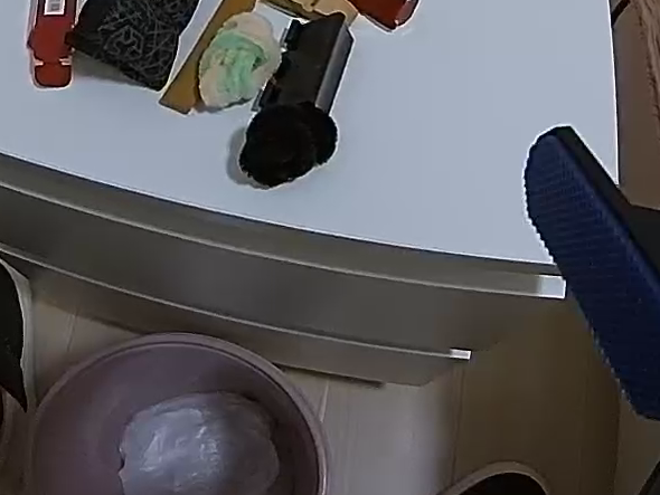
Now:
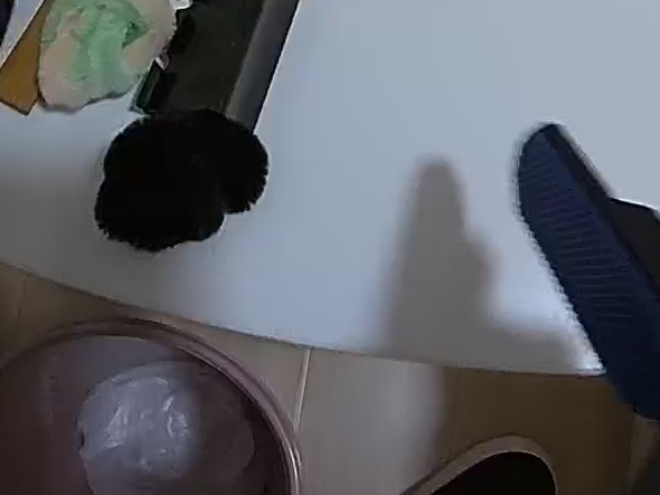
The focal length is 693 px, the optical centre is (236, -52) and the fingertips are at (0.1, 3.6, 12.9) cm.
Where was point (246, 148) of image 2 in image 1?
[326, 124]
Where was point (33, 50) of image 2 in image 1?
[193, 75]
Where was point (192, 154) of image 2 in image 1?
[300, 123]
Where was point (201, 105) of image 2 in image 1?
[301, 100]
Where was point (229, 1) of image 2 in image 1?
[310, 49]
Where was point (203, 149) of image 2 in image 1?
[305, 120]
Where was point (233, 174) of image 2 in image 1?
[320, 138]
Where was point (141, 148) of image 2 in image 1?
[268, 122]
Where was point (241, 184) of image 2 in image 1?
[323, 145]
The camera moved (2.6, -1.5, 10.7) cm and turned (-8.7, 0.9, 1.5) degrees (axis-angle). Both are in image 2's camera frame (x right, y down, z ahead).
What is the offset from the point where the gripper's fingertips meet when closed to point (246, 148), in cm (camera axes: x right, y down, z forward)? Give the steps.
In image 1: (326, 124)
Lens distortion: small
Corrected for the turn = (326, 124) rotated by (8.7, -0.9, -1.5) degrees = (316, 13)
Shift in y = 13 - 148 = -135 px
Pixels from centre = 13 - (-52) = 65 px
Depth = (focal length * move down - pixels from centre * move ahead) / shift = (693 * (-1.5) - 65 * 10.7) / (-135) = (-1039.5 - 695.5) / (-135) = -1735 / (-135) = 12.9 cm
Right of the camera = (x - centre x) * depth / focal length = (246 - 236) * 12.9 / 693 = 0.2 cm
Down from the camera = (y - centre y) * depth / focal length = (148 - (-52)) * 12.9 / 693 = 3.7 cm
Offset = (right, down, depth) - fingertips = (0.2, 3.7, 12.9) - (0.1, 3.6, 12.9) = (0.1, 0.1, 0.0) cm
Between the fingers? yes
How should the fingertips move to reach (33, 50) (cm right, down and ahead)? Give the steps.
In image 1: (193, 75)
Lens distortion: small
Corrected for the turn = (193, 75) rotated by (8.7, -0.9, -1.5) degrees = (185, -30)
Shift in x = 185 - 33 = 152 px
Pixels from centre = 185 - 236 = -51 px
Depth = (focal length * move right - pixels from centre * move ahead) / shift = (693 * 2.6 - (-51) * 10.7) / 152 = (1801.8 - (-545.7)) / 152 = 2347.5 / 152 = 15.4 cm
Right of the camera ~ -4.7 cm
Down from the camera ~ 2.4 cm
Offset = (right, down, depth) - fingertips = (-4.7, 2.4, 15.4) - (0.1, 3.6, 12.9) = (-4.8, -1.2, 2.5) cm
Between the fingers? no
